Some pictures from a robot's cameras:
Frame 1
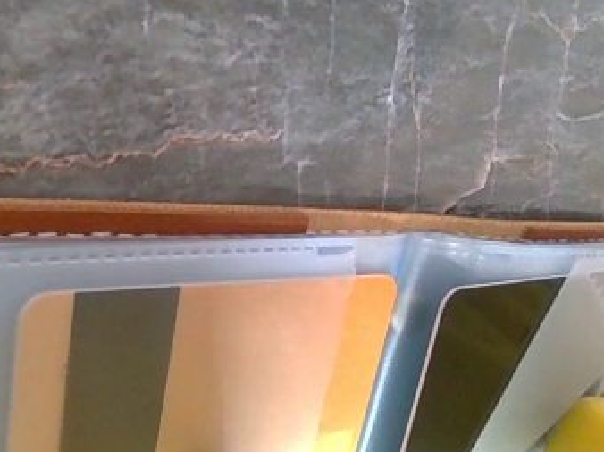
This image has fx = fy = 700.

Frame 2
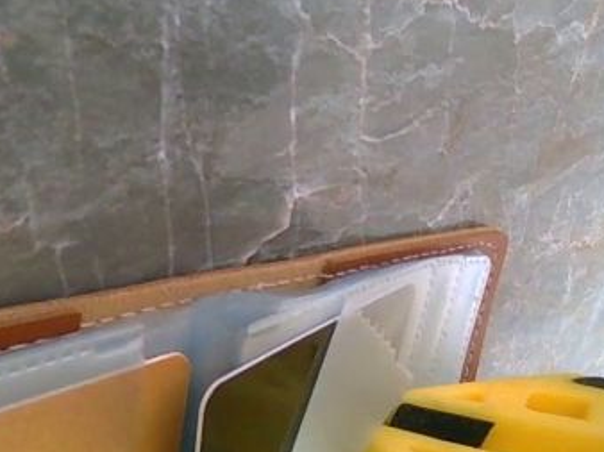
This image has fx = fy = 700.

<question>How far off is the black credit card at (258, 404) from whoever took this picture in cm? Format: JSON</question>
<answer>{"answer_cm": 9.1}</answer>
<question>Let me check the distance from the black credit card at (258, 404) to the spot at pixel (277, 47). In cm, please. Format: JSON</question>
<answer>{"answer_cm": 4.6}</answer>
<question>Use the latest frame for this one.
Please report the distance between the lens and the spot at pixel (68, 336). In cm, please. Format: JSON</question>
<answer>{"answer_cm": 7.5}</answer>
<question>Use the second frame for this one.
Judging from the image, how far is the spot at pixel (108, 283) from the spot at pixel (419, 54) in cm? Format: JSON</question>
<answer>{"answer_cm": 6.1}</answer>
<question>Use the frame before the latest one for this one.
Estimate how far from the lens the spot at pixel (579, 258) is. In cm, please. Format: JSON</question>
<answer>{"answer_cm": 12.2}</answer>
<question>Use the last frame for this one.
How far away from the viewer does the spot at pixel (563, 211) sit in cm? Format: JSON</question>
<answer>{"answer_cm": 17.8}</answer>
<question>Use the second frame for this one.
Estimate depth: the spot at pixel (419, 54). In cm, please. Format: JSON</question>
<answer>{"answer_cm": 11.2}</answer>
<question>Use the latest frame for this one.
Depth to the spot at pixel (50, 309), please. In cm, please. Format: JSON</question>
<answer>{"answer_cm": 7.4}</answer>
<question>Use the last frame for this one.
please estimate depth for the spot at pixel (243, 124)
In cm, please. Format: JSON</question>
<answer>{"answer_cm": 8.9}</answer>
